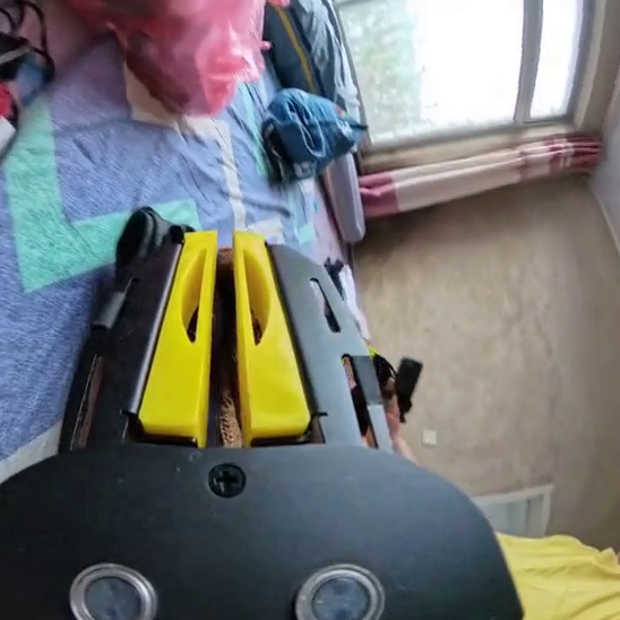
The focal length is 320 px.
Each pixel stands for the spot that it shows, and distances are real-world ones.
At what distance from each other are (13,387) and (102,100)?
1.154ft

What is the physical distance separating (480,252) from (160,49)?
126.21 inches

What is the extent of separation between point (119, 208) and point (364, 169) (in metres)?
2.717

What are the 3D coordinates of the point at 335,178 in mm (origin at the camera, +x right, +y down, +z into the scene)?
(197, -883, 2051)

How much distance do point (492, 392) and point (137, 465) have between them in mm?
3090

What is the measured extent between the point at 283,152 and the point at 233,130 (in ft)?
0.833

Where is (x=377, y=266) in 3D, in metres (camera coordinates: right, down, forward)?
(0.678, -0.415, 3.160)

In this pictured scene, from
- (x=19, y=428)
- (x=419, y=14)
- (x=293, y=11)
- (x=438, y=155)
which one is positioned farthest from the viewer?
(x=438, y=155)

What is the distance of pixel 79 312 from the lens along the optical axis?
273mm

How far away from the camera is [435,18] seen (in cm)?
158.1

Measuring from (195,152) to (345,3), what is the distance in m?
2.003

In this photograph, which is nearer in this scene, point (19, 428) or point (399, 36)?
point (19, 428)

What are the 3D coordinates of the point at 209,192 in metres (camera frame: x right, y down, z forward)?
(-0.187, -0.220, 0.550)

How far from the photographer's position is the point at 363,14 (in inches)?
60.90

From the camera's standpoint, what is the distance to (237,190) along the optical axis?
673 millimetres

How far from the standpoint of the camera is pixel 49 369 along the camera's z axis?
235 millimetres

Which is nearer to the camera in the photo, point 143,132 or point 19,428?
point 19,428

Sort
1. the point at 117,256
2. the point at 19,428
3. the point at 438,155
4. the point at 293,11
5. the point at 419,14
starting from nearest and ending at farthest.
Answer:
the point at 19,428, the point at 117,256, the point at 293,11, the point at 419,14, the point at 438,155

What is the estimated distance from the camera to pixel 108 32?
26.9 centimetres

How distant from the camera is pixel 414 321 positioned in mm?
2939

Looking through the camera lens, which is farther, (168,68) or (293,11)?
(293,11)

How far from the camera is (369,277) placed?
10.339 feet

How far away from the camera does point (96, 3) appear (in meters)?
0.217
